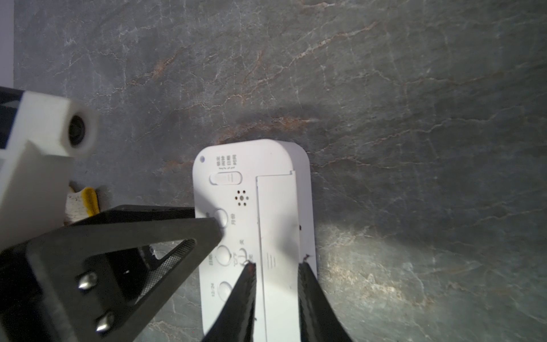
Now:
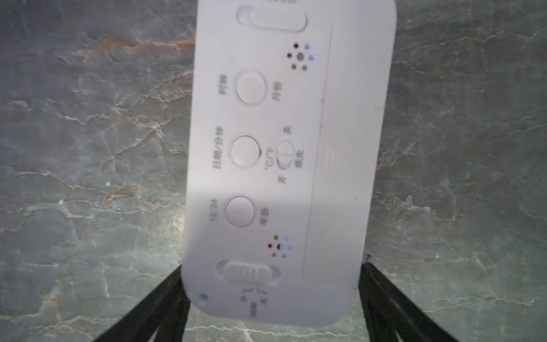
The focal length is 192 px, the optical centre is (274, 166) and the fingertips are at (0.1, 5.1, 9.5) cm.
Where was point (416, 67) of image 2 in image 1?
[361, 161]
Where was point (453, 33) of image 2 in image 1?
[393, 128]
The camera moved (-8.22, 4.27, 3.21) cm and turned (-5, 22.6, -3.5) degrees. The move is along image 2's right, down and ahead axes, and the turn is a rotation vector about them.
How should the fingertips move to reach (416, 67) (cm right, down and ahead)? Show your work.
In image 1: (361, 161)
Lens distortion: small
With the camera's turn undone = (361, 161) rotated by (5, -22.6, 3.5) degrees = (281, 148)
Parallax in x = 281 − 416 = -135 px
Pixels from centre = 281 − 274 = 7 px
Depth = (focal length × move right − pixels from centre × move ahead) / parallax = (192 × (-8.22) − 7 × 3.21) / (-135) = (-1578.24 − 22.47) / (-135) = -1600.71 / (-135) = 11.9 cm
Right of the camera ≈ 8.8 cm
Down from the camera ≈ -5.7 cm
Offset = (right, down, depth) − fingertips = (8.8, -5.7, 11.9) − (0.1, 5.1, 9.5) = (8.7, -10.8, 2.4) cm
Between the fingers? no
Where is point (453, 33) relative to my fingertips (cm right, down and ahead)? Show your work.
In image 1: (393, 128)
Lens distortion: small
With the camera's turn undone = (393, 128) rotated by (5, -22.6, 3.5) degrees = (308, 121)
Parallax in x = 308 − 453 = -145 px
Pixels from centre = 308 − 274 = 34 px
Depth = (focal length × move right − pixels from centre × move ahead) / parallax = (192 × (-8.22) − 34 × 3.21) / (-145) = (-1578.24 − 109.14) / (-145) = -1687.38 / (-145) = 11.6 cm
Right of the camera ≈ 10.8 cm
Down from the camera ≈ -7.5 cm
Offset = (right, down, depth) − fingertips = (10.8, -7.5, 11.6) − (0.1, 5.1, 9.5) = (10.7, -12.6, 2.1) cm
Between the fingers? no
